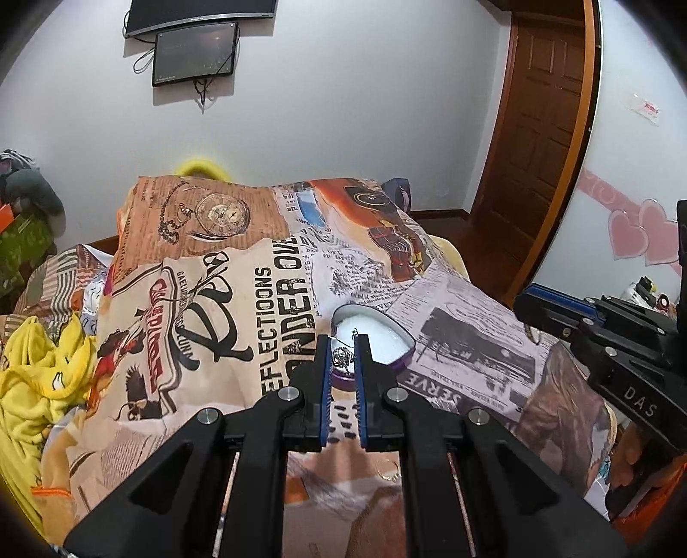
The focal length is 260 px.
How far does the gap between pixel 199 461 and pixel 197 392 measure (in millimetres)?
200

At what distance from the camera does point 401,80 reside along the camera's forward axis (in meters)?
1.251

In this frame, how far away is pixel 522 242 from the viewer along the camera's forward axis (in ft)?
5.392

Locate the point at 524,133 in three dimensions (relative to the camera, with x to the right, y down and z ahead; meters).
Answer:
(1.334, -1.058, 1.395)

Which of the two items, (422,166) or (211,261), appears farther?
(422,166)

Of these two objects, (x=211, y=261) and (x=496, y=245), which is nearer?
(x=211, y=261)

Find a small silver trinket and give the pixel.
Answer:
[341,355]

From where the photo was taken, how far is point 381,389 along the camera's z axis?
0.277 feet

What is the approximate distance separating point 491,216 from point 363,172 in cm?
115.2

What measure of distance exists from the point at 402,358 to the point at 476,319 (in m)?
0.154

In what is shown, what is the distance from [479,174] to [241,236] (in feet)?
6.954

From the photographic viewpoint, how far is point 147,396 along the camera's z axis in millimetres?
204

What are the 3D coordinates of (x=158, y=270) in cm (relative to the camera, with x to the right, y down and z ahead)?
(-34.5, -1.2, 40.2)

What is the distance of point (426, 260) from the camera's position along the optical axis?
500 millimetres

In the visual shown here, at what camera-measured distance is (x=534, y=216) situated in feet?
4.946

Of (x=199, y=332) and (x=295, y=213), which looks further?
(x=295, y=213)

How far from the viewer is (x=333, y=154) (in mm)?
1423

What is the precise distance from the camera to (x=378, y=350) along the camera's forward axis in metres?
0.281
